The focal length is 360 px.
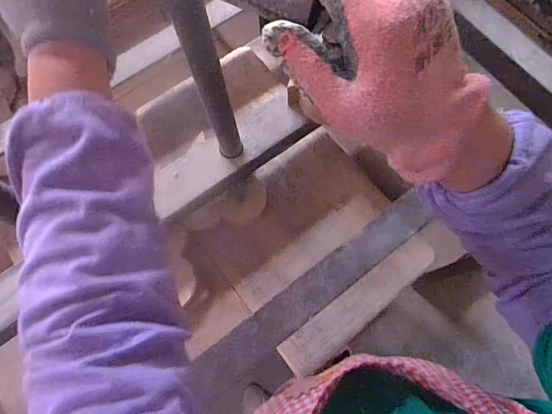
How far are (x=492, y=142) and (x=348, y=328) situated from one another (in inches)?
13.40

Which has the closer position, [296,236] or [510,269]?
[510,269]

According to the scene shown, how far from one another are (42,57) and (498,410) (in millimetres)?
428

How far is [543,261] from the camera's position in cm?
27.0

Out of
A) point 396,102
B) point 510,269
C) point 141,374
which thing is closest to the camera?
point 396,102

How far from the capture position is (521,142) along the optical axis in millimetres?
236

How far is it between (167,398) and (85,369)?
2.02 inches

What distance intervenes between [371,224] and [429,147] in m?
0.25

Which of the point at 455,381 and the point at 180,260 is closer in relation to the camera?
the point at 455,381

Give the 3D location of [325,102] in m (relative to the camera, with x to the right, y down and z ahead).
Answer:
(0.028, -0.060, 0.209)

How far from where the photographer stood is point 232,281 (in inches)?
20.56

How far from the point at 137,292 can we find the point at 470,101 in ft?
0.80

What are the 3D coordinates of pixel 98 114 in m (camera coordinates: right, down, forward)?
(-0.127, -0.066, 0.261)

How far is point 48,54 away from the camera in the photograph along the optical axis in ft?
0.86

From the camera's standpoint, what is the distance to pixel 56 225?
0.790ft

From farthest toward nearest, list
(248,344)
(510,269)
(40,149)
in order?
(248,344)
(510,269)
(40,149)

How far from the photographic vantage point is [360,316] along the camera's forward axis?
20.08 inches

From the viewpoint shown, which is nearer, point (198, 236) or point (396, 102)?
point (396, 102)

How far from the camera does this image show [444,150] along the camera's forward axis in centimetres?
22.1

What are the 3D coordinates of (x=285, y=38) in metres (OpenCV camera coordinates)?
(0.005, -0.092, 0.198)

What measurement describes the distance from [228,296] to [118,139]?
310 mm

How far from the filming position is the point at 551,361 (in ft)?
0.86

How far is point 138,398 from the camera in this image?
217 millimetres
